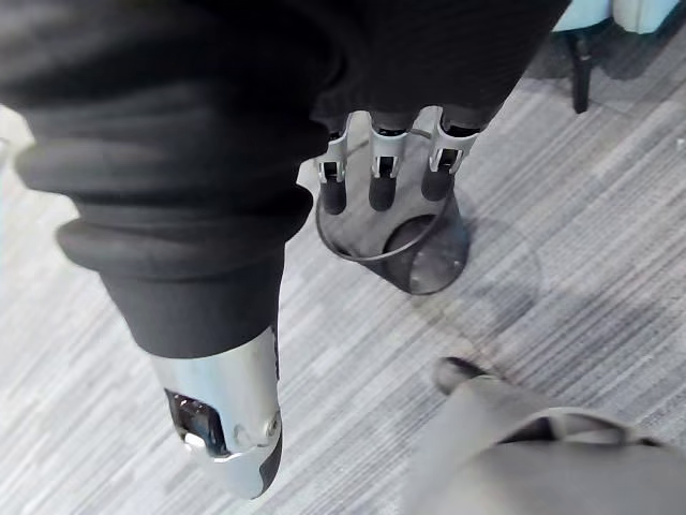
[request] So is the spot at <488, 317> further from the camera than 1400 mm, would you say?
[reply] no
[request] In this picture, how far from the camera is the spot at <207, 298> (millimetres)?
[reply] 105 mm
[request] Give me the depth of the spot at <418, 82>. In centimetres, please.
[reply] 7.8 cm
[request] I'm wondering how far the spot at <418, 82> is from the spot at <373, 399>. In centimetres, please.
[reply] 63.5 cm
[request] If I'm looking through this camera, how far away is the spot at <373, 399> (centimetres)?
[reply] 63.4 cm
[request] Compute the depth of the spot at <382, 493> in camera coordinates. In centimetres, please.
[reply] 57.5 cm
